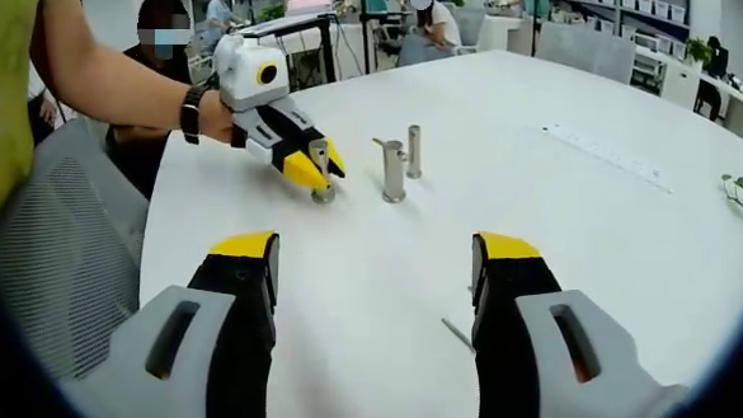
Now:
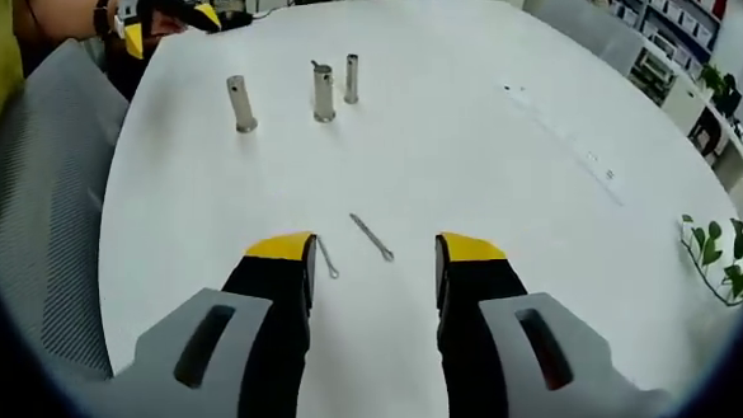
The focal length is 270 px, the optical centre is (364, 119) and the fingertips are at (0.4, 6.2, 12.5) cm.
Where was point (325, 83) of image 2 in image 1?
[398, 160]
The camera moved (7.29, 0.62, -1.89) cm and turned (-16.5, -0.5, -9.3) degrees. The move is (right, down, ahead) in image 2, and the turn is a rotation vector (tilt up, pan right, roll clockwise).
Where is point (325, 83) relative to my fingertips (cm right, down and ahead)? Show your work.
Match in image 1: (398, 160)
Lens distortion: small
With the camera's turn undone = (398, 160) rotated by (16.5, 0.5, 9.3) degrees = (400, 87)
Parallax in x = 400 - 325 = 75 px
Pixels from centre = 400 - 364 = 36 px
Depth = (focal length × move right - pixels from centre × move ahead) / parallax = (270 × 7.29 - 36 × (-1.89)) / 75 = (1968.3 - (-68.04)) / 75 = 2036.34 / 75 = 27.2 cm
Right of the camera = (x - centre x) × depth / focal length = (325 - 364) × 27.2 / 270 = -3.9 cm
Down from the camera = (y - centre y) × depth / focal length = (83 - 119) × 27.2 / 270 = -3.6 cm
From the fingertips = (right, down, depth) - fingertips = (-3.9, -3.6, 27.2) - (0.4, 6.2, 12.5) = (-4.3, -9.8, 14.7) cm
Is that point where the fingertips would close? no
